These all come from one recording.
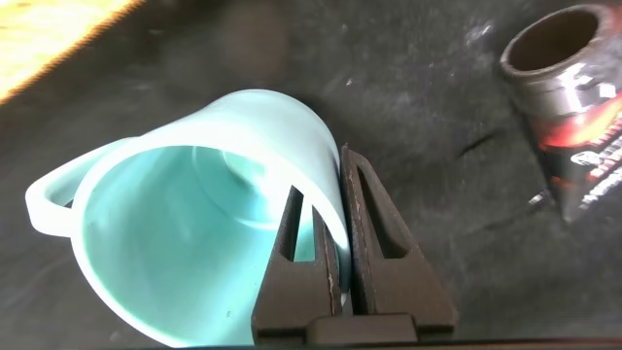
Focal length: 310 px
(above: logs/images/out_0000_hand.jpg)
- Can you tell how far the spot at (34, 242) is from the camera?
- 20.7 centimetres
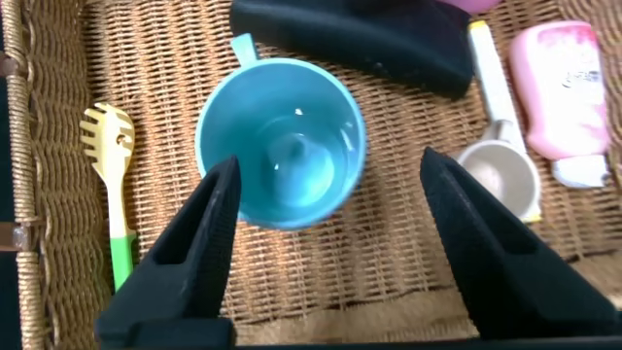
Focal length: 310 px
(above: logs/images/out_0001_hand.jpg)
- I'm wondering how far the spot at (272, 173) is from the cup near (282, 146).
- 2.2 centimetres
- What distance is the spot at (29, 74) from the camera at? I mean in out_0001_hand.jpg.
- 19.9 centimetres
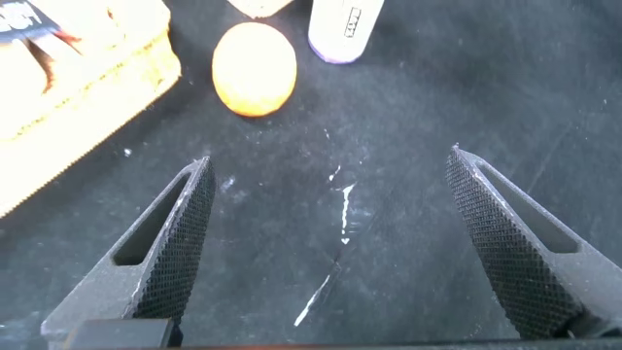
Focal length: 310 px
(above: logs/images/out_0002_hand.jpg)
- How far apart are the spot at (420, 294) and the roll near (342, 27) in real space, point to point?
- 24.9 centimetres
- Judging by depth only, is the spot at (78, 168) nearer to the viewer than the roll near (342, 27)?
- yes
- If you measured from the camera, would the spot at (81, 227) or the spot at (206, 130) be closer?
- the spot at (81, 227)
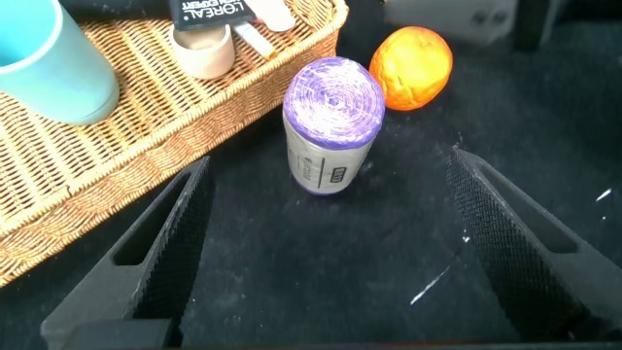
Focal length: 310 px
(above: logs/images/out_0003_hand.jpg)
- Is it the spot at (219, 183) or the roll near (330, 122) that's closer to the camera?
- the roll near (330, 122)
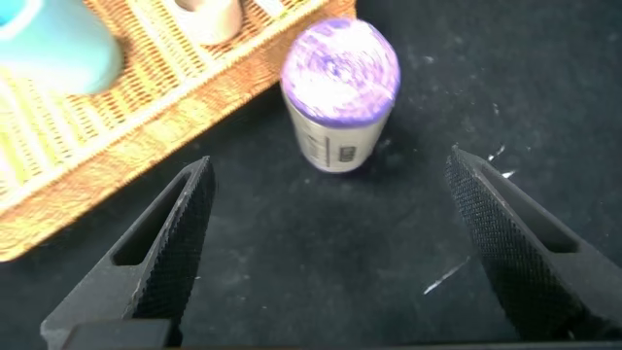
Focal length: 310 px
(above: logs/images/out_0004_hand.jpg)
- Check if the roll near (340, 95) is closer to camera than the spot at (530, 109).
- yes
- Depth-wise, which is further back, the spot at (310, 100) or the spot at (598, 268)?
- the spot at (310, 100)
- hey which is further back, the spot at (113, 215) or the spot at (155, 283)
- the spot at (113, 215)
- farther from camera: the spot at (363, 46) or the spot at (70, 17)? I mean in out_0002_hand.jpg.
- the spot at (363, 46)
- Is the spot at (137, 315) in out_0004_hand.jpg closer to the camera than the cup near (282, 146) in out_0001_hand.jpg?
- yes
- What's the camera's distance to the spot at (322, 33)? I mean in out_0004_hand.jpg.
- 17.3 centimetres
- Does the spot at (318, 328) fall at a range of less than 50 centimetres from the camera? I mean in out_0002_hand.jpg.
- yes
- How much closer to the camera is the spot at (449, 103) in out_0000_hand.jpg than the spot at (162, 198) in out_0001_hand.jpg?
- 5.6 centimetres
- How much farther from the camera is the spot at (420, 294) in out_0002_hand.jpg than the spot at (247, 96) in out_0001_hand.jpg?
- 9.6 centimetres
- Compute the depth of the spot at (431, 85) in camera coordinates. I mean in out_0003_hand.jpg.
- 27.6 centimetres
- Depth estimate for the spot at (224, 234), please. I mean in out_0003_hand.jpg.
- 27.7 centimetres
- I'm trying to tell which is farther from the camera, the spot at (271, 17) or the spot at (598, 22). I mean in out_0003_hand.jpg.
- the spot at (598, 22)
